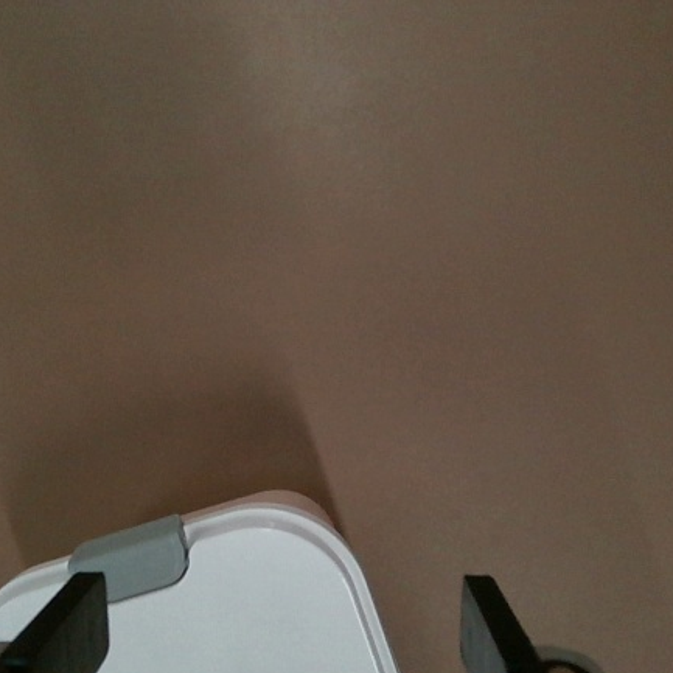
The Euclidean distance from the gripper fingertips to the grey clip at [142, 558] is 17.6 centimetres.
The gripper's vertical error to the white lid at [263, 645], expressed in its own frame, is 9.6 centimetres down.
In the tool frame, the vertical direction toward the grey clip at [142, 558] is down.
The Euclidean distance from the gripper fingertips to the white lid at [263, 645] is 18.3 centimetres.
